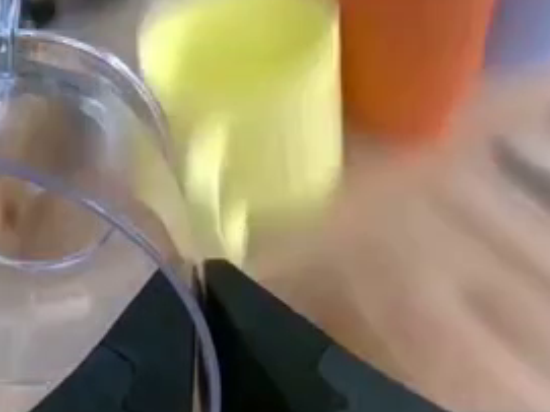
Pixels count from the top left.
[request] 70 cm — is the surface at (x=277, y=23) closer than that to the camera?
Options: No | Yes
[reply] Yes
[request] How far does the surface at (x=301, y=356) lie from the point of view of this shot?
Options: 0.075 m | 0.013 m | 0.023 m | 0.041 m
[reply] 0.075 m
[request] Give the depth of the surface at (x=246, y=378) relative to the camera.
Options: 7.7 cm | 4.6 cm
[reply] 7.7 cm
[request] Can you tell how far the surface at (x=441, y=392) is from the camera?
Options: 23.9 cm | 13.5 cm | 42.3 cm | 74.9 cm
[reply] 42.3 cm
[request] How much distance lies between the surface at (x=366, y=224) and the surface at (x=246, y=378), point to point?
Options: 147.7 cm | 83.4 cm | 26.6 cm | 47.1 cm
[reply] 26.6 cm
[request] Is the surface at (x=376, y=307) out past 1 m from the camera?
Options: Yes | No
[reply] No
